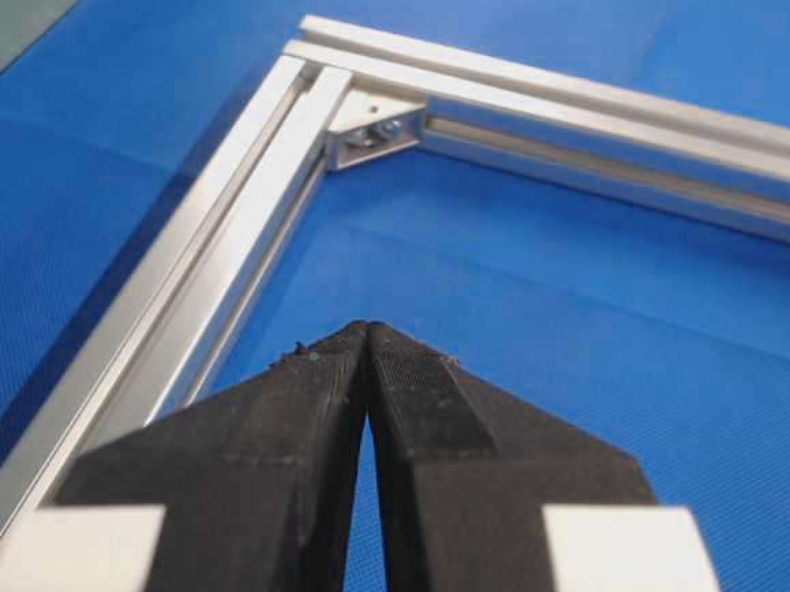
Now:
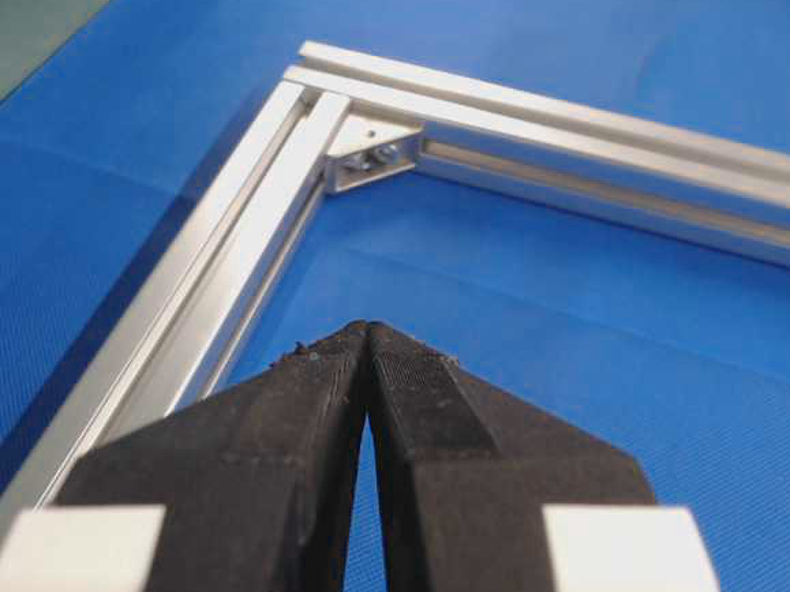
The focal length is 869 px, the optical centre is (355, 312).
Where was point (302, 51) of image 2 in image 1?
[302, 25]
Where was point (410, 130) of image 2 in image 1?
[412, 105]
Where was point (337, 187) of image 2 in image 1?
[339, 164]
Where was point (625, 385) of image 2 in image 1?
[633, 364]
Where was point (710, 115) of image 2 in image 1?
[718, 91]
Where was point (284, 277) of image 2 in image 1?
[284, 255]
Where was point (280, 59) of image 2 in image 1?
[280, 33]
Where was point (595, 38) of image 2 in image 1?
[601, 14]
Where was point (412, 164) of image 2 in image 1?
[416, 140]
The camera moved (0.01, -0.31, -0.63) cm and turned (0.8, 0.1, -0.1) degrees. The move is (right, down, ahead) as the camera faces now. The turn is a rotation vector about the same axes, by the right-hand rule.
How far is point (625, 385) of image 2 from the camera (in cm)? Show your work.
In image 1: (633, 364)
Lens distortion: small
Corrected for the turn = (633, 364) rotated by (-0.8, -0.1, 0.1) degrees = (631, 377)
Shift in y = 377 - 385 = -8 px, too small to triangulate
Depth by eye ≈ 29.2 cm
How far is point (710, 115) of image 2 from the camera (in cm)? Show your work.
In image 1: (718, 91)
Lens distortion: small
Corrected for the turn = (718, 91) rotated by (-0.8, -0.1, 0.1) degrees = (715, 105)
Shift in y = 105 - 115 = -10 px
Pixels from centre = 105 - 312 = -207 px
Depth = (focal length * move down - pixels from centre * move ahead) / shift = (869 * (-0.31) - (-207) * (-0.63)) / (-10) = (-269.39 - 130.41) / (-10) = -399.8 / (-10) = 40.0 cm
